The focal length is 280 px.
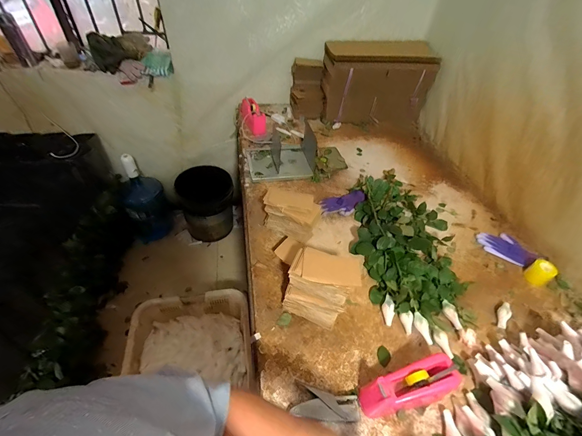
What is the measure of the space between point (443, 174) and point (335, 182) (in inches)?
21.18

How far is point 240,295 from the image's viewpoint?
1309 mm

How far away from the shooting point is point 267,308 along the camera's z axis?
0.766 m

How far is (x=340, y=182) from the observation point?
117.4 centimetres

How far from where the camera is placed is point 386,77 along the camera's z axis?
55.25 inches

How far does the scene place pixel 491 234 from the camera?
102.7cm

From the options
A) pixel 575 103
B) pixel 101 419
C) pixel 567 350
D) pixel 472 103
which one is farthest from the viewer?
pixel 472 103

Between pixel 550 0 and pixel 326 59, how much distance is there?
83.1 cm

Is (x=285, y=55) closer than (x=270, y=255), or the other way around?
(x=270, y=255)

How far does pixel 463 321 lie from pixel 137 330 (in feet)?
3.889

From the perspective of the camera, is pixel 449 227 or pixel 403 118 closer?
pixel 449 227

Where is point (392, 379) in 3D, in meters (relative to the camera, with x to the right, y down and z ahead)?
(0.220, 0.353, 0.613)

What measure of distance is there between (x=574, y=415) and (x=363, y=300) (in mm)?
455

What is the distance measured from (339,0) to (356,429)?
164.7cm

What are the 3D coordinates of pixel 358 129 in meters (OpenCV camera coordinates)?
(0.354, -0.464, 1.471)

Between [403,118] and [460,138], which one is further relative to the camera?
[403,118]

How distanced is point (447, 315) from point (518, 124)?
2.590 ft

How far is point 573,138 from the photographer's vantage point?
2.830ft

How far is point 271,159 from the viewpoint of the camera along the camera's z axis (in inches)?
48.19

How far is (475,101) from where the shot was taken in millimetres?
1241

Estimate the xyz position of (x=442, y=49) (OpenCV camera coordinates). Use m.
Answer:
(0.766, -0.854, 1.414)

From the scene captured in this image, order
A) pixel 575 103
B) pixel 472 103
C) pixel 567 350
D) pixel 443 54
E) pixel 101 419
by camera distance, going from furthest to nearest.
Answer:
pixel 443 54 → pixel 472 103 → pixel 575 103 → pixel 567 350 → pixel 101 419

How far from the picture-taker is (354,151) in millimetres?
1346
